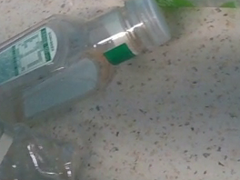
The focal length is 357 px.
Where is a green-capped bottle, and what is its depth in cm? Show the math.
Pixel: (62, 60)
Opposite edges: (46, 19), (87, 95)
Size in pixels = sqrt((87 - 46)^2 + (95 - 19)^2) = 86 px
True size: about 6.4 cm
Depth = focal length * true size / size in pixels = 357 * 6.4 / 86 = 26.6 cm
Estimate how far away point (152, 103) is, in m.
0.272
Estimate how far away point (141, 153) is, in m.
0.262
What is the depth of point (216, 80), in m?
0.260
